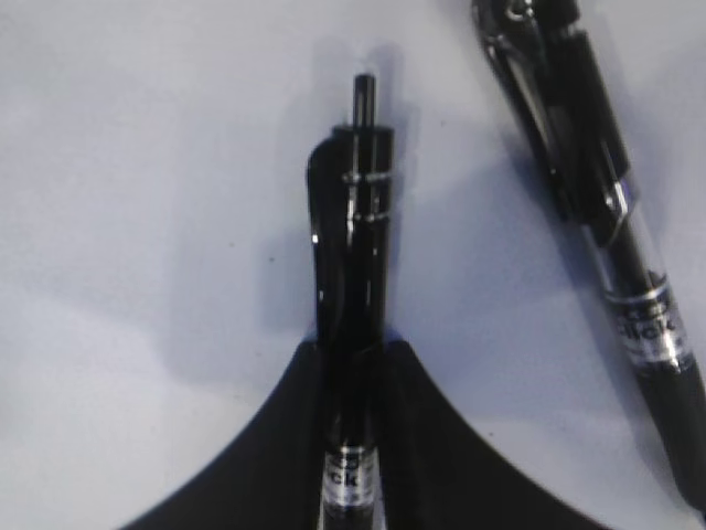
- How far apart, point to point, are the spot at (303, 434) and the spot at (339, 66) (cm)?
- Approx. 6.4 cm
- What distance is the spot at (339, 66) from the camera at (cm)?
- Approx. 10.0 cm
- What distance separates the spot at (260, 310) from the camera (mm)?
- Approx. 117 mm
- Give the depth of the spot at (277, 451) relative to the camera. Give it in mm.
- Approx. 77 mm
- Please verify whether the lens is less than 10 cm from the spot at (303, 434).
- Yep
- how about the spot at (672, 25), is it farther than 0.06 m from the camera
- Yep
